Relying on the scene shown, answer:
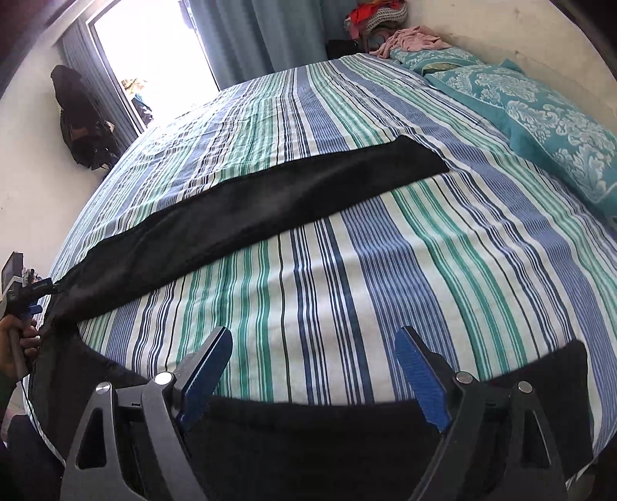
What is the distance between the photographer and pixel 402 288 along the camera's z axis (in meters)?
0.204

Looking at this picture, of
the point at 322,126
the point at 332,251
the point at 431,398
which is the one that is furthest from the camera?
the point at 322,126

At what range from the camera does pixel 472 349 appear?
15.2cm

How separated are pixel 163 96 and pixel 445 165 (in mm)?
3340

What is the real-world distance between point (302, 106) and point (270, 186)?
0.410 m

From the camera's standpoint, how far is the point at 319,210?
292 mm

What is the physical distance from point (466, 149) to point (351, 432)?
1.403 feet

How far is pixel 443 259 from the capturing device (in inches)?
8.32

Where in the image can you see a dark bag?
(81, 123)

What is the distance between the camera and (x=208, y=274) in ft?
0.873

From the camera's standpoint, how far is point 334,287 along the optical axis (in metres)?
0.223

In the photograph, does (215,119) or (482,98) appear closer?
(482,98)

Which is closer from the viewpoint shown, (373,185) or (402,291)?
(402,291)

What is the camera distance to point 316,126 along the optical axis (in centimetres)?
45.3

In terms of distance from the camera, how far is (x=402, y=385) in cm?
15.6

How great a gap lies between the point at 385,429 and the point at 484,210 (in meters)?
0.271

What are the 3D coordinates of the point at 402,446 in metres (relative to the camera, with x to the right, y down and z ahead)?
(0.057, 0.116, 0.107)

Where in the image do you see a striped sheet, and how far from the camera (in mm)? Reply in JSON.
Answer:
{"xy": [347, 270], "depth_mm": 231}

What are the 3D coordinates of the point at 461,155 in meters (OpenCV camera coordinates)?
(0.246, -0.178, 0.305)
